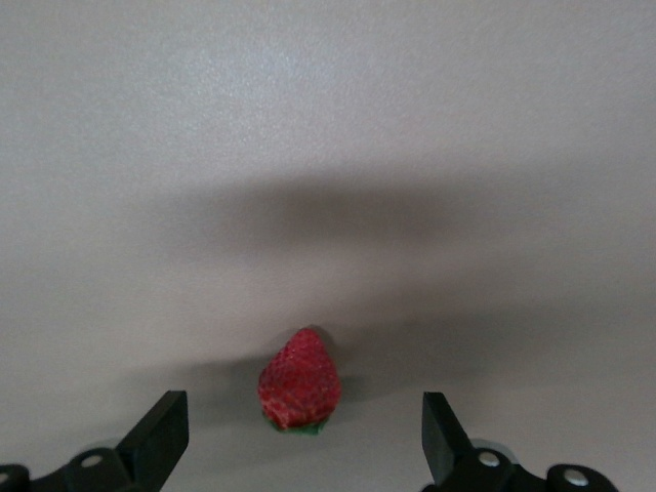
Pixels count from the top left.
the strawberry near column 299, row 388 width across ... 3.0 cm.
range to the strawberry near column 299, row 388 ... 14.8 cm.
